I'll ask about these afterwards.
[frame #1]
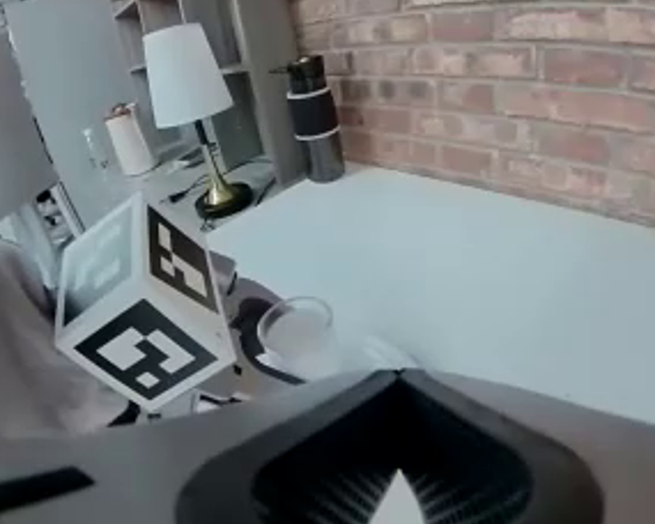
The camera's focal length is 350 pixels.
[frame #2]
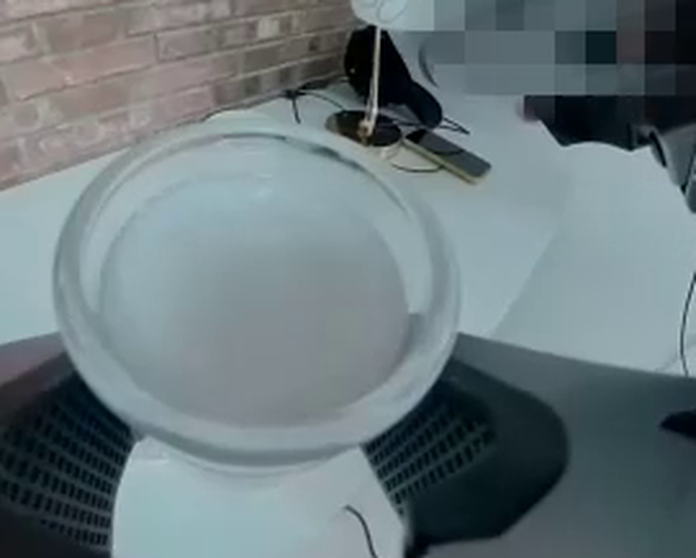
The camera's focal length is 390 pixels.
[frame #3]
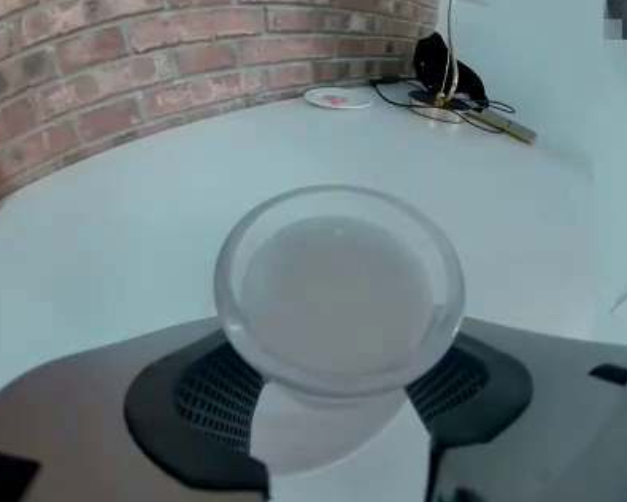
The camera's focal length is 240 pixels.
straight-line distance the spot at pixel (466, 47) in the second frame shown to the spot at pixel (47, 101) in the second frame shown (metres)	0.58
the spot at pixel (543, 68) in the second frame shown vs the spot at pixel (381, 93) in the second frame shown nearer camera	spot at pixel (543, 68) in the second frame shown
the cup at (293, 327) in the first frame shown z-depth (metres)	0.27
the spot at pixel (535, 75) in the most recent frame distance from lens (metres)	0.41
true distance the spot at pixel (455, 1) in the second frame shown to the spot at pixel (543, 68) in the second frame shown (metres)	0.86
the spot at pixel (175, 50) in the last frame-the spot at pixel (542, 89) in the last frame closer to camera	spot at pixel (175, 50) in the last frame
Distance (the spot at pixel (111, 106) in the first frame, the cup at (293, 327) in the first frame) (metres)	1.72
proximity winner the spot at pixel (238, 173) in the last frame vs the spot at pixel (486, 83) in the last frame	spot at pixel (238, 173) in the last frame
